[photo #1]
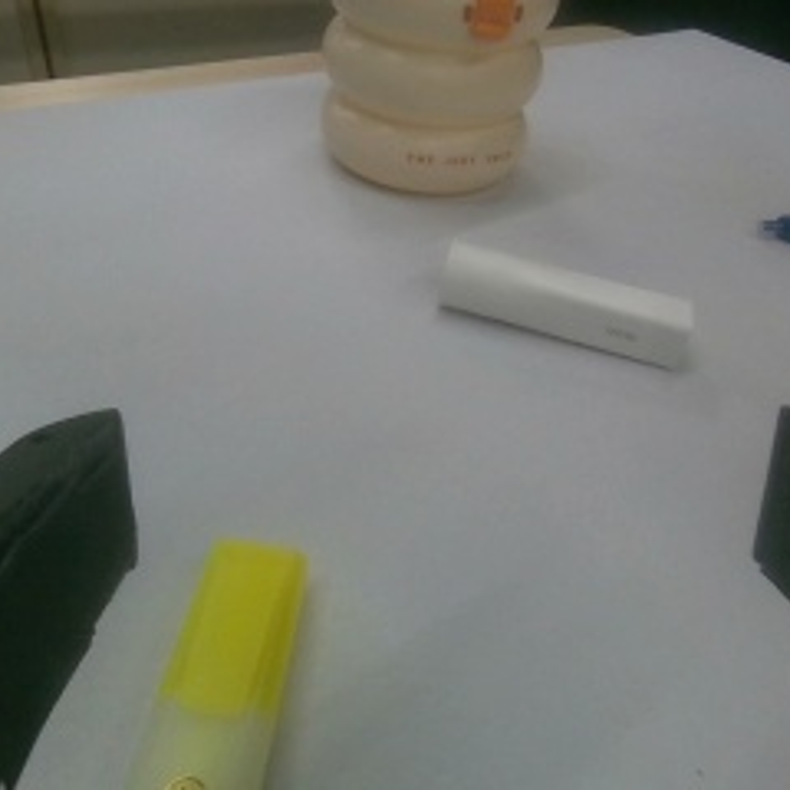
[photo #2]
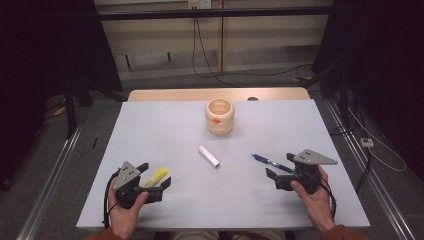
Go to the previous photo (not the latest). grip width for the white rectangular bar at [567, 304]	0.02 m
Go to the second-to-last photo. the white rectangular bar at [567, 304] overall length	0.09 m
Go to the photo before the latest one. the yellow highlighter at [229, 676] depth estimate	0.14 m
